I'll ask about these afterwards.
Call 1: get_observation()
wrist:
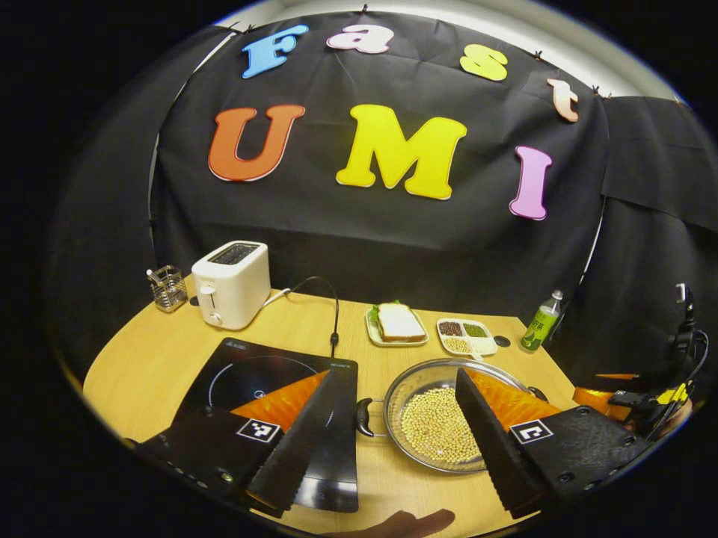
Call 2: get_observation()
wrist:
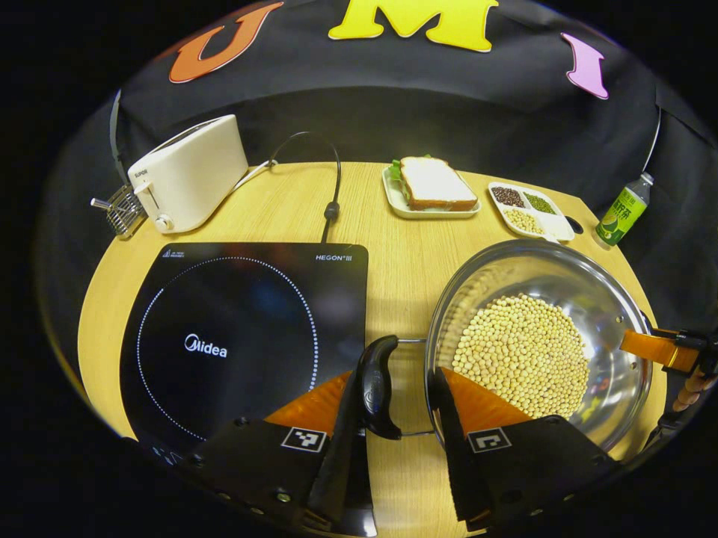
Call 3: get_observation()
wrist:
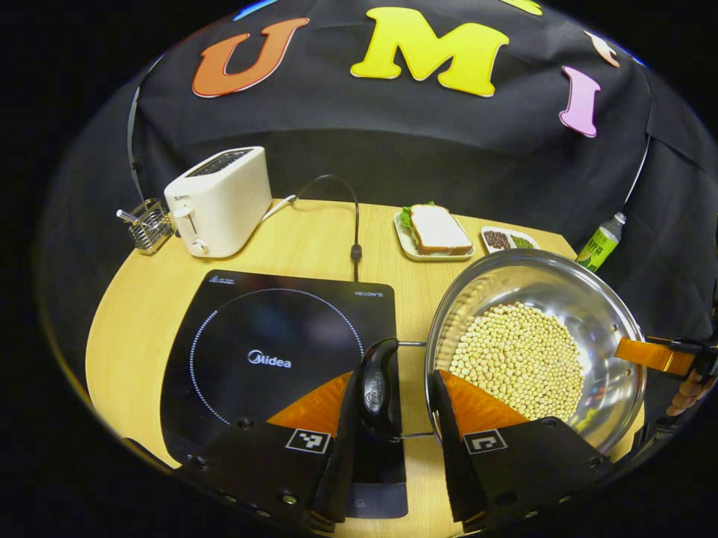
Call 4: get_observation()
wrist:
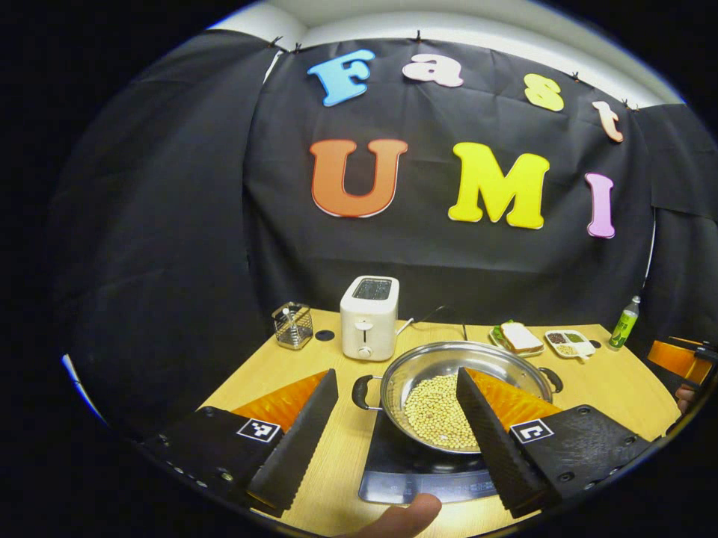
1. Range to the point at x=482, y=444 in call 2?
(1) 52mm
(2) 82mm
1
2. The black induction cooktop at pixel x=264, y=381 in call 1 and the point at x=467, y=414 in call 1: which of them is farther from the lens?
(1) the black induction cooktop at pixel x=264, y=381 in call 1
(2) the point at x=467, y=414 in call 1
1
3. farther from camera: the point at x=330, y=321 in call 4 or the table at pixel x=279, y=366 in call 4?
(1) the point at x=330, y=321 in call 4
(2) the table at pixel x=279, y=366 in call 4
1
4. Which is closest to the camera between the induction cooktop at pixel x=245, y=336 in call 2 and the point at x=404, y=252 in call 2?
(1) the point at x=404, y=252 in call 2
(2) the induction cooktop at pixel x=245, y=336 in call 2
2
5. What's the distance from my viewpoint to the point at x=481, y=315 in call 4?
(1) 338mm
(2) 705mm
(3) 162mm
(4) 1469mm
2
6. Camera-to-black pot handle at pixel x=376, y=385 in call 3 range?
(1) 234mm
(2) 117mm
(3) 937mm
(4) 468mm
2
